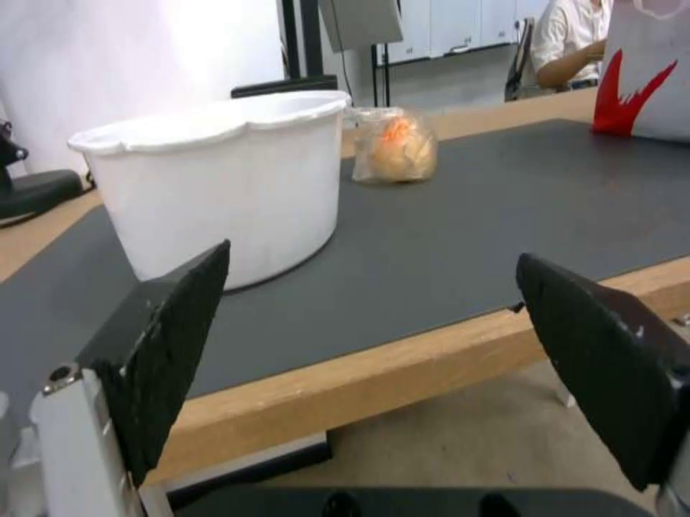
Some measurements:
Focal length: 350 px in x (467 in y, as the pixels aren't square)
(1) Camera distance of the bun near (395, 147)?
(A) 0.803 meters
(B) 0.422 meters
Solution: B
(2) is the bowl near (215, 184) nearer to camera compared to the surface at (237, 61)
(A) No
(B) Yes
Solution: B
(3) Of the surface at (274, 177) and the surface at (260, 371), which one is farther from the camera?
(A) the surface at (260, 371)
(B) the surface at (274, 177)
Solution: B
(4) Would you say the surface at (640, 36) sits under 0.8 meters away from the camera?
(A) Yes
(B) No
Solution: A
(5) Checking: how far is the surface at (448, 53) from my camera right now?
(A) 8.382 meters
(B) 4.840 meters
(C) 1.614 meters
(D) 2.795 meters
Solution: D
(6) What is the true 3D distance from the bowl near (215, 184) to the surface at (237, 61)?
(A) 0.583 meters
(B) 1.251 meters
(C) 0.854 meters
Solution: A
(7) How far would I have to move to get from the surface at (274, 177) to the bun near (395, 147) in a straight line?
(A) 0.212 meters
(B) 0.105 meters
Solution: A
(8) Give the 3D distance separating the surface at (336, 103) and the surface at (640, 36).
(A) 0.693 meters
(B) 0.422 meters
(C) 1.138 meters
Solution: B
